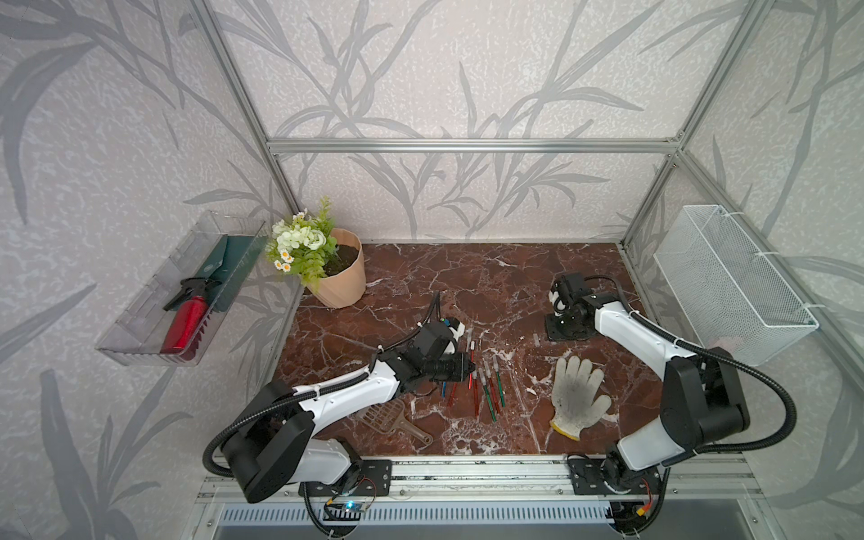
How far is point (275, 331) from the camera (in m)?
1.039
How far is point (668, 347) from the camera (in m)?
0.499
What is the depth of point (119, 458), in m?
0.569
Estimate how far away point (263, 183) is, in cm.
98.1
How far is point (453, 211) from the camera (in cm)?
117.3
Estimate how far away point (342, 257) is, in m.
1.026
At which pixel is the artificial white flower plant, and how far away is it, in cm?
(303, 245), 80.4 cm
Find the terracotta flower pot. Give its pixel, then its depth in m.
(344, 284), 0.918 m
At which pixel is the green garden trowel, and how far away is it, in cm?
(226, 266), 72.9 cm
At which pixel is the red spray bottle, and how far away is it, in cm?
(189, 305), 61.9 cm
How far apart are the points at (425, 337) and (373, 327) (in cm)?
40.2
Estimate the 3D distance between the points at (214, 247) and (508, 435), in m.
0.831
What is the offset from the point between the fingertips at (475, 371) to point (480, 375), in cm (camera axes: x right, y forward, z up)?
1.9, 7.9, -3.5
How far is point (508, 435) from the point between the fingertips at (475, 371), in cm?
17.4
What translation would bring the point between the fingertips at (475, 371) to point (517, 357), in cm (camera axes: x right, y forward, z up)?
12.7, 12.1, 0.2
